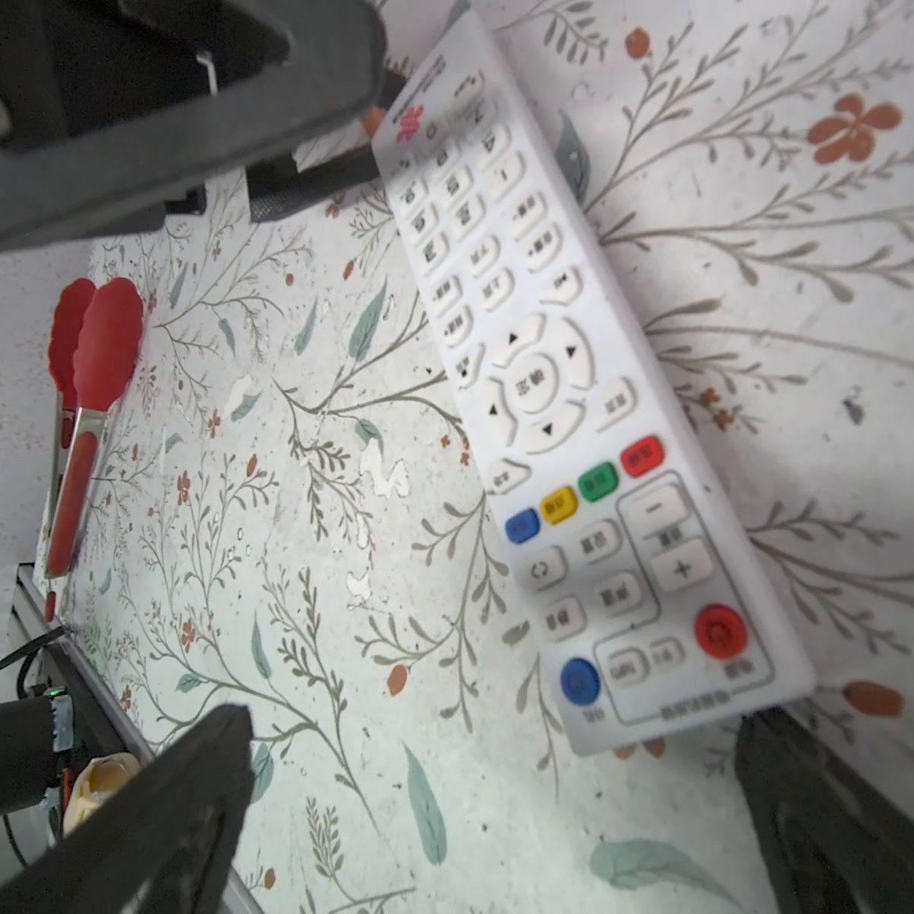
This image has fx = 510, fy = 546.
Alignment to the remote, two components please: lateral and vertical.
3.2cm to the right, then 1.5cm up.
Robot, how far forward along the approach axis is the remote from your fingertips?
0.8cm.
